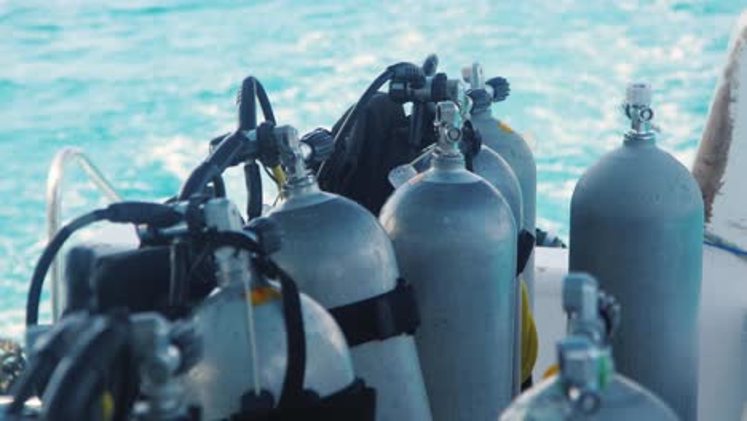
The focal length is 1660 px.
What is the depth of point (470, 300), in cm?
209.5
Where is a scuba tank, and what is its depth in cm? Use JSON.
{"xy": [514, 201], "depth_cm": 237.0}
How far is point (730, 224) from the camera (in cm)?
292.6
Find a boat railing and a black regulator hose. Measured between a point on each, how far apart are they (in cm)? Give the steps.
Boat railing: at (56, 206), depth: about 223.5 cm
Black regulator hose: at (288, 308), depth: about 177.8 cm
Offset across the image: about 35.3 cm
Depth offset = 223.5 - 177.8 = 45.7 cm
Distance = sqrt(offset across the image^2 + depth offset^2) = sqrt(35.3^2 + 45.7^2) = 57.7 cm
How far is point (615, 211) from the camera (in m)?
2.20
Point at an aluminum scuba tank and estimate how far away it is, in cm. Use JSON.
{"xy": [505, 149], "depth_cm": 257.1}
